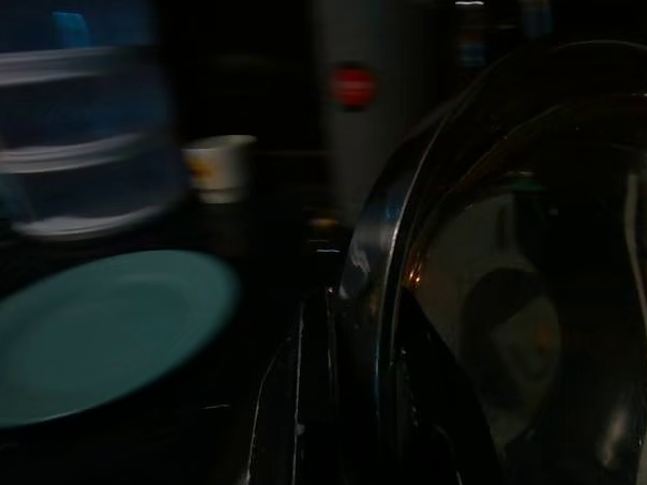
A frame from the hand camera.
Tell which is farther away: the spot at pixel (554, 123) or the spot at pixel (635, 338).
spot at pixel (635, 338)
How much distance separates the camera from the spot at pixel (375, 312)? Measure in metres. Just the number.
0.076
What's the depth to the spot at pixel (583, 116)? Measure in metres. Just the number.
0.126
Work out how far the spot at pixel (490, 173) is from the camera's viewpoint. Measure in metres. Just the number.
0.125
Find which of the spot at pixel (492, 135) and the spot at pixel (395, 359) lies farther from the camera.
spot at pixel (492, 135)
